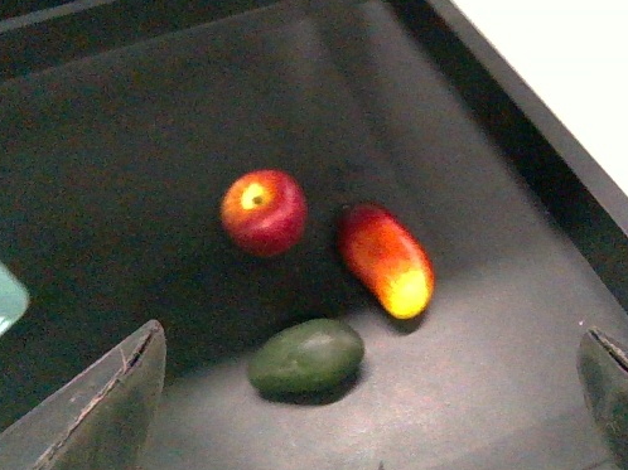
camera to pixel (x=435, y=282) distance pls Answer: 462 millimeters.
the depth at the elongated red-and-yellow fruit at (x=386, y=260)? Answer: 432 millimeters.
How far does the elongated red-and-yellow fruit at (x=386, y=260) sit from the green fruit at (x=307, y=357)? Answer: 110 millimeters.
